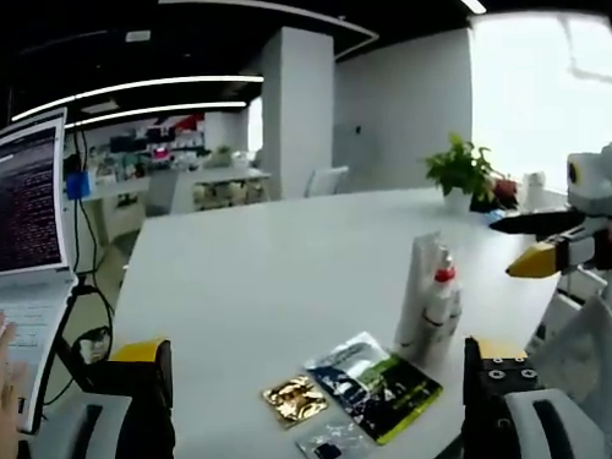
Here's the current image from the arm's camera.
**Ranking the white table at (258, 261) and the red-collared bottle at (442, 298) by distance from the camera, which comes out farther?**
white table

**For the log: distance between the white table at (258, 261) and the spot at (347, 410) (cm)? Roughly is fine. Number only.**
45

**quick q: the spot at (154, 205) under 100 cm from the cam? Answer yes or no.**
no

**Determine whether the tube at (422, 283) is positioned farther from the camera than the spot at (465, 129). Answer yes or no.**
no

